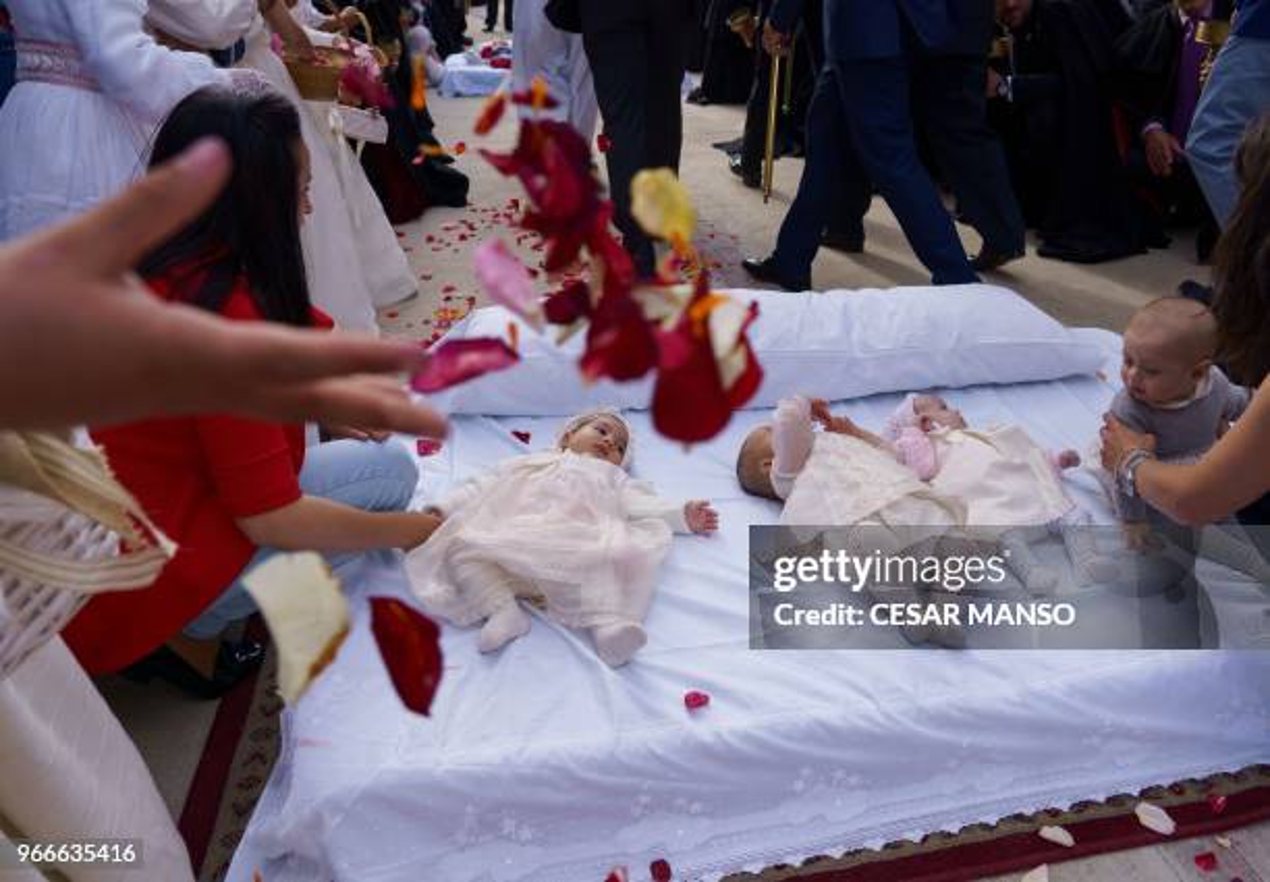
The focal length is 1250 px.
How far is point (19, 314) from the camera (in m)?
1.02
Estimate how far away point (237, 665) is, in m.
2.19
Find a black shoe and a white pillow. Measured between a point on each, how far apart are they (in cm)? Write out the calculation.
Black shoe: pixel (189, 677), depth ≈ 214.3 cm
White pillow: pixel (812, 347), depth ≈ 264.3 cm
Difference in the image plane ≈ 129.2 cm
Depth difference = 264.3 - 214.3 = 50.0 cm
Total distance = √(difference in the image plane² + depth difference²) = √(129.2² + 50.0²) = 138.5 cm
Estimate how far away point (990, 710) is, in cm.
189.7
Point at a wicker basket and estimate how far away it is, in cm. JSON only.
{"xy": [328, 67], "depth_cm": 281.9}
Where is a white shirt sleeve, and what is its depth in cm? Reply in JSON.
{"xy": [791, 443], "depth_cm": 225.7}
